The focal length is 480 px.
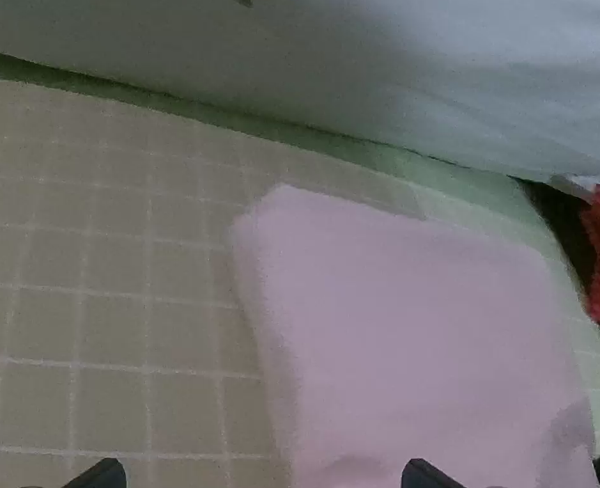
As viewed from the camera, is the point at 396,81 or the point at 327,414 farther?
the point at 396,81

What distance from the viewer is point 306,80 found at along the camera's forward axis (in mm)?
425

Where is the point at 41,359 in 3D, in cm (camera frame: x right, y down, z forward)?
(-12.7, 5.2, 20.5)

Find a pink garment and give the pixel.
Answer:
(404, 348)

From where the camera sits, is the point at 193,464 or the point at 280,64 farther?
the point at 280,64

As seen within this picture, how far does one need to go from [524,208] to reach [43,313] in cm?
61.5

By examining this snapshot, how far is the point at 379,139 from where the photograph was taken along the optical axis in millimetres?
515

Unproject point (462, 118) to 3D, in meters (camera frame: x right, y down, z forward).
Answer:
(0.175, -0.142, 0.488)

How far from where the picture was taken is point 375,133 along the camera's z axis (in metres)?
0.500

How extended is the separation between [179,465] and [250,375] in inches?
2.52

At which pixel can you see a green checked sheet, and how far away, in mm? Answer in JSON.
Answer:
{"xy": [8, 272], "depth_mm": 230}

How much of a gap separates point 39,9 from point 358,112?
0.310 metres

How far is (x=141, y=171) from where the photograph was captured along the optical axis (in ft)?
1.088

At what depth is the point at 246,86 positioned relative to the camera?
1.385 feet

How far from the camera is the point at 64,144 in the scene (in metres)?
0.322

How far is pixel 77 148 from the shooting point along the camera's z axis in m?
0.324

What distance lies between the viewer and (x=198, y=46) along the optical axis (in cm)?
37.7

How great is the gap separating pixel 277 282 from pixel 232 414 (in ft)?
0.287

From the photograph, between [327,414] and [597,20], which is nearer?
[327,414]
